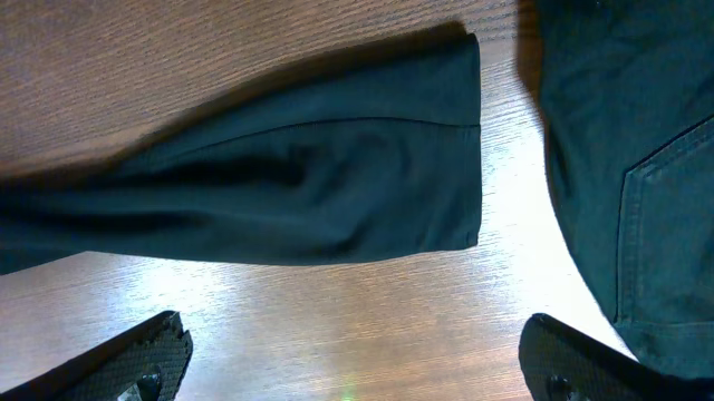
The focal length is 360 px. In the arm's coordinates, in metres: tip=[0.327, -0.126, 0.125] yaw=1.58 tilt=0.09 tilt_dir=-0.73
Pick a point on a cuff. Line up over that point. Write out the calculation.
Cuff: pixel (368, 191)
Spot straight below the gripper: (368, 154)
Offset right in the picture ≈ 0.001 m
Offset up in the picture ≈ -0.023 m
Picture right, in the arm's axes = (cos(yaw), sin(yaw)) = (cos(1.58), sin(1.58)) = (-0.009, 1.000)
Picture up, in the arm's axes = (-sin(yaw), cos(yaw)) = (-1.000, -0.009)
Move = offset right × picture right + offset up × picture up = 0.001 × (-0.009, 1.000) + (-0.023) × (-1.000, -0.009) = (0.023, 0.001) m
New position = tip + move = (0.327, -0.126) + (0.023, 0.001) = (0.350, -0.125) m
Length of the move = √(0.023² + 0.001²) = 0.023 m
Lined up to begin with (within 0.02 m)? 0.023 ≥ 0.02, so no
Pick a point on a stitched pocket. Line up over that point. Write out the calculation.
Stitched pocket: pixel (669, 245)
Spot straight below the gripper: (368, 154)
Offset right in the picture ≈ 0.178 m
Offset up in the picture ≈ -0.047 m
Picture right, in the arm's axes = (cos(yaw), sin(yaw)) = (cos(1.58), sin(1.58)) = (-0.009, 1.000)
Picture up, in the arm's axes = (-sin(yaw), cos(yaw)) = (-1.000, -0.009)
Move = offset right × picture right + offset up × picture up = 0.178 × (-0.009, 1.000) + (-0.047) × (-1.000, -0.009) = (0.045, 0.178) m
New position = tip + move = (0.327, -0.126) + (0.045, 0.178) = (0.372, 0.052) m
Length of the move = √(0.045² + 0.178²) = 0.184 m
Lined up to begin with (within 0.02 m)? 0.184 ≥ 0.02, so no
